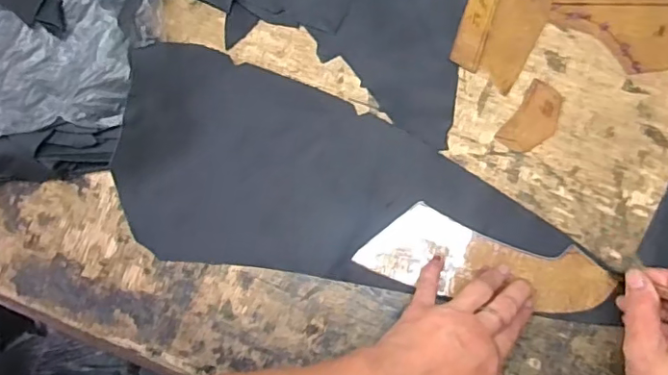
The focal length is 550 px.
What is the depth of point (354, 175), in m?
0.410
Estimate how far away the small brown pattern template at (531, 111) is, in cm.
43.3
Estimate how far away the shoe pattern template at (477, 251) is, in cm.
41.6
